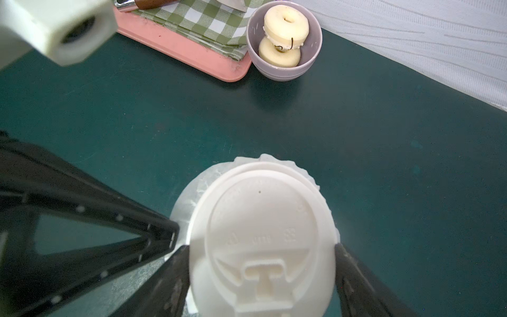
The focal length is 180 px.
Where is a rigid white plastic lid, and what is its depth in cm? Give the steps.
Location: (263, 239)
Edges: (187, 239), (337, 239)
Size in pixels = 337 - 187 = 150 px
Physical size ~ 8.7 cm
Distance from the camera = focal length * physical size / size in pixels = 180 * 8.7 / 150 = 10.4 cm
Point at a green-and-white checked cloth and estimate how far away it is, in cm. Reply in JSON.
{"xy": [208, 22], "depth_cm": 34.4}
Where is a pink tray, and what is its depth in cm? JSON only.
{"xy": [140, 29], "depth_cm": 33.5}
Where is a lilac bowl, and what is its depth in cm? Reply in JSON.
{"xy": [280, 74], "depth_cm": 28.1}
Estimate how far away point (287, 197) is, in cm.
11.1
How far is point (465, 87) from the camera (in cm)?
34.6
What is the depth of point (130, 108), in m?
0.304
